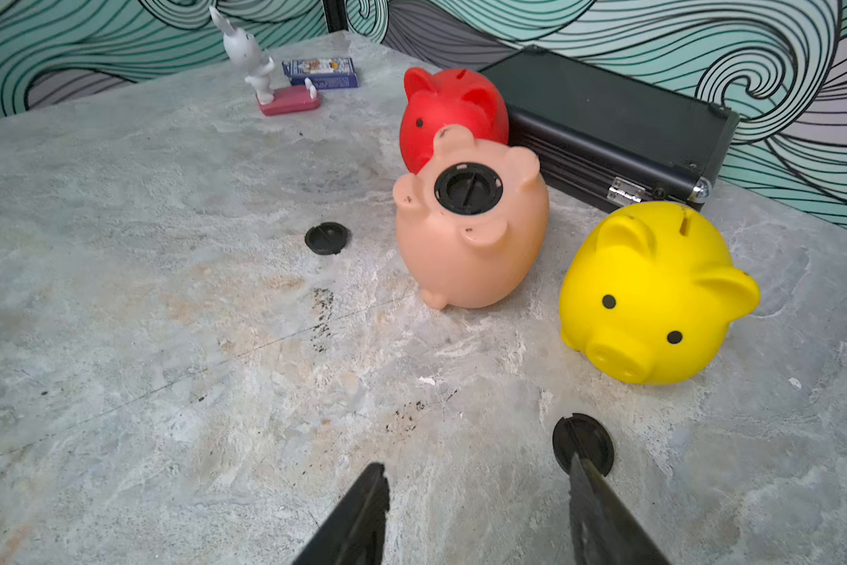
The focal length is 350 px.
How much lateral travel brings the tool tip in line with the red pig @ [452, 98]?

0.7 inches left

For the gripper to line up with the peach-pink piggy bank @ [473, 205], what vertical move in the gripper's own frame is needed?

1.1 inches up

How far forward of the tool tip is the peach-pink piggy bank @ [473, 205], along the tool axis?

about 6.1 inches

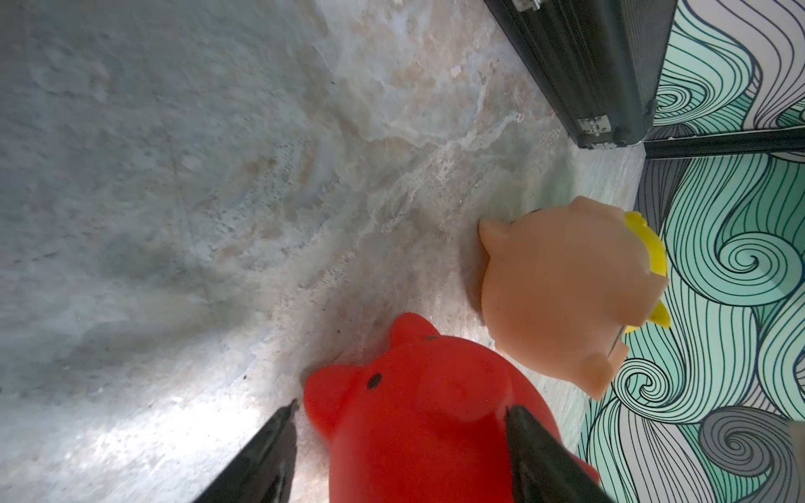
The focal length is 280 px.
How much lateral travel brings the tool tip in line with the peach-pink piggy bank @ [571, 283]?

4.1 inches right

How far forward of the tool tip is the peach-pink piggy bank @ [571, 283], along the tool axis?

about 3.1 inches

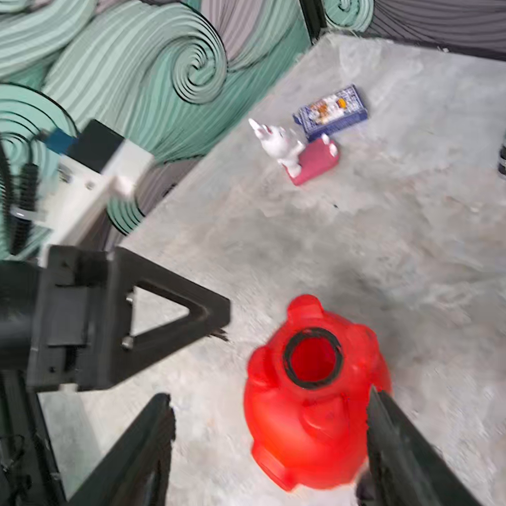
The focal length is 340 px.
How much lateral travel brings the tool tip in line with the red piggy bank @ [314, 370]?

1.5 inches right

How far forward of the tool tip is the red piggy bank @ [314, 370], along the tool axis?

about 4.4 inches

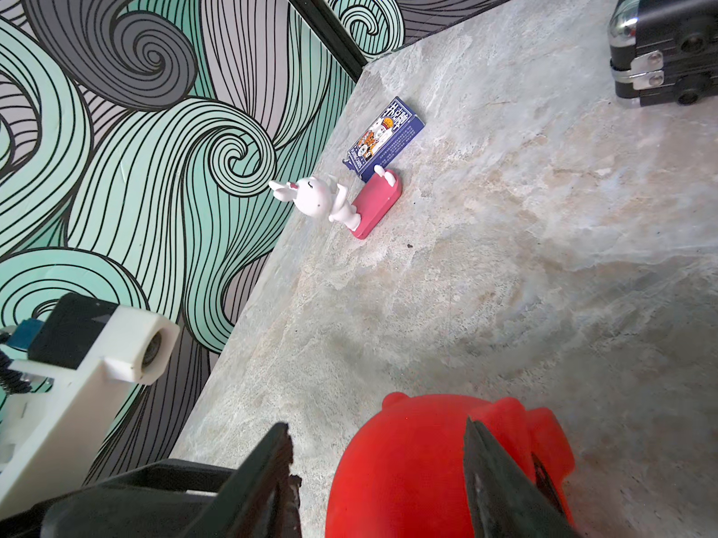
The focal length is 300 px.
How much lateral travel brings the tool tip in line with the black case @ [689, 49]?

6.3 inches right

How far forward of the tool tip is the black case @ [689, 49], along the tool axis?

about 4.7 inches

